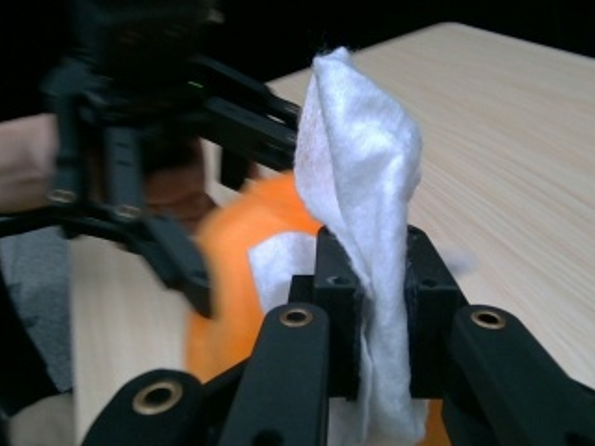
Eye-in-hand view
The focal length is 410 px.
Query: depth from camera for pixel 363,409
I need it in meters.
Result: Roughly 0.077 m
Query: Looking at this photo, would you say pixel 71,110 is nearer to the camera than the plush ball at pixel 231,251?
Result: No
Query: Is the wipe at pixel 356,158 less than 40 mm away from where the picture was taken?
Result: No
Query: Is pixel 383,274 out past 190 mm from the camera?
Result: No
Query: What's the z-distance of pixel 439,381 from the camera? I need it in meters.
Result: Roughly 0.075 m
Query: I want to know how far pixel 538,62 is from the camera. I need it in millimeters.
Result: Roughly 478 mm
